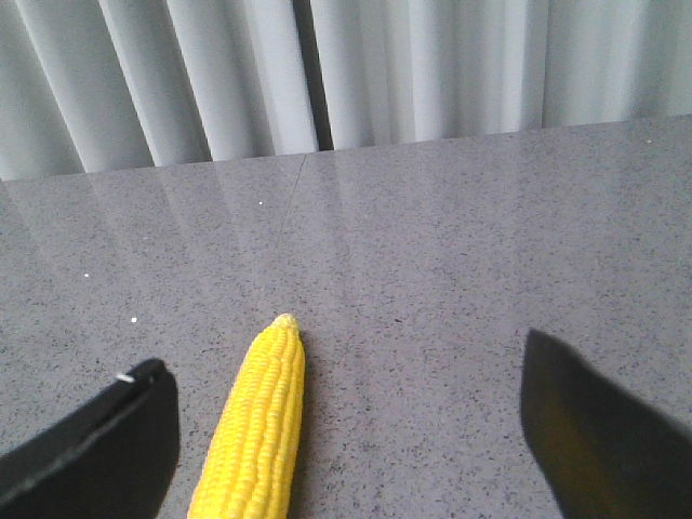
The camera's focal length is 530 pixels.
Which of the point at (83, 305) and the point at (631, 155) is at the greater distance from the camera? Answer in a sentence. Of the point at (83, 305) and the point at (631, 155), the one with the larger depth is the point at (631, 155).
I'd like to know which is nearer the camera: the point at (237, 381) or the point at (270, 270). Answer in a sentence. Looking at the point at (237, 381) and the point at (270, 270), the camera sits closer to the point at (237, 381).
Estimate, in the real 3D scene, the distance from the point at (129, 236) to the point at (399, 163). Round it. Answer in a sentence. The point at (129, 236) and the point at (399, 163) are 0.33 metres apart.
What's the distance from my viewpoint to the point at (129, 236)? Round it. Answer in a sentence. Looking through the camera, the point at (129, 236) is about 0.60 metres away.
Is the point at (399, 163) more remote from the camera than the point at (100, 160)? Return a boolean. false
